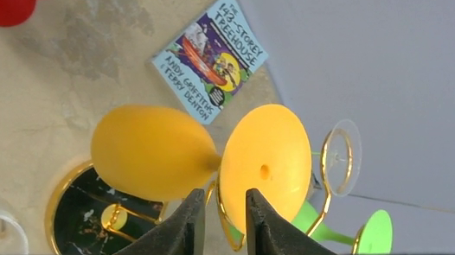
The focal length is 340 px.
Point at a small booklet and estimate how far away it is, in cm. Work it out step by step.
Position in the image: (214, 56)
Opposite edges: (187, 28), (241, 86)
Apparent size = √((241 − 187)² + (86 − 28)²) = 79 px
Actual size ≈ 13.1 cm
Depth = focal length × actual size ÷ apparent size = 340 × 13.1 ÷ 79 = 56.4 cm
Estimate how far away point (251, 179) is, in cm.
18.6
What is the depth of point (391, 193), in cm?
73.0
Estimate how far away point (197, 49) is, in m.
0.51
